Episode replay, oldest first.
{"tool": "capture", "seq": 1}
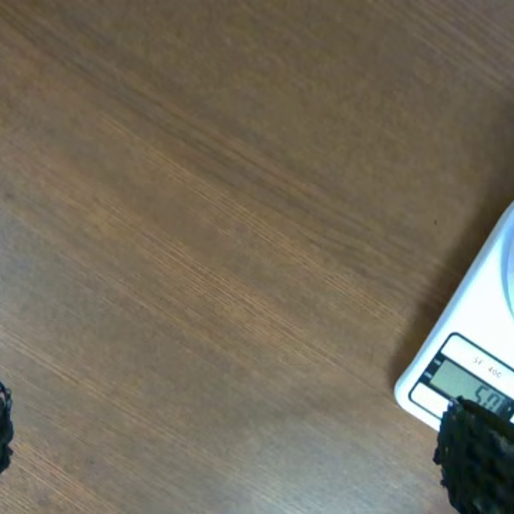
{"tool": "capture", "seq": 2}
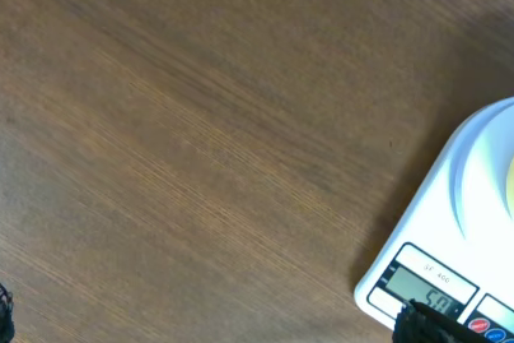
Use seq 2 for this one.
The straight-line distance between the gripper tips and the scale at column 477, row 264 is 12 in.
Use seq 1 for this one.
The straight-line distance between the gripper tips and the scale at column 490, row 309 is 11 in.
